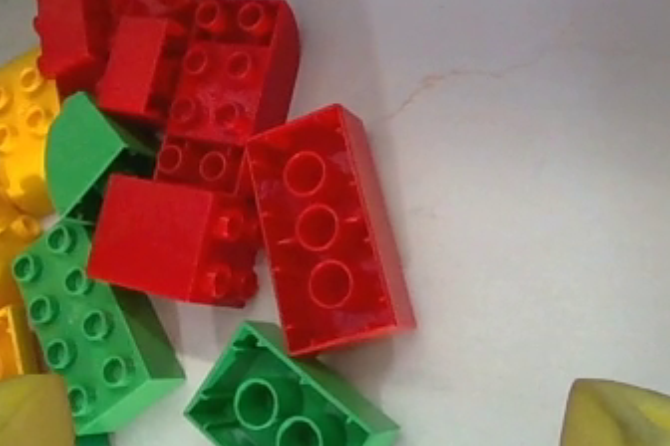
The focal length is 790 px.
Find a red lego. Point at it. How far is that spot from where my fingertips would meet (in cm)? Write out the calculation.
Where the fingertips would meet: pixel (318, 415), depth ≈ 9.4 cm
Red lego: pixel (318, 190), depth ≈ 21.6 cm
Ahead = object depth - fingertip depth = 21.6 - 9.4 = 12.2 cm
Right of the fingertips ≈ 0.2 cm
Down from the fingertips ≈ -1.9 cm
Total distance = sqrt(ahead^2 + right^2 + down^2) = sqrt(12.2^2 + 0.2^2 + (-1.9)^2) = 12.3 cm
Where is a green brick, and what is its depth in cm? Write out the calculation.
Location: (100, 333)
Edges: (51, 230), (135, 415)
Size in pixels = sqrt((135 - 51)^2 + (415 - 230)^2) = 203 px
True size ≈ 6.4 cm
Distance from the camera = focal length * true size / size in pixels = 790 * 6.4 / 203 = 24.9 cm
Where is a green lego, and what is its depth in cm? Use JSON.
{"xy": [282, 415], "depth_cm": 20.7}
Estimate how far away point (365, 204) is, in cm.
21.0
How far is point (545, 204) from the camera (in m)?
0.212
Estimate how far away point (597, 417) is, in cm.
8.4
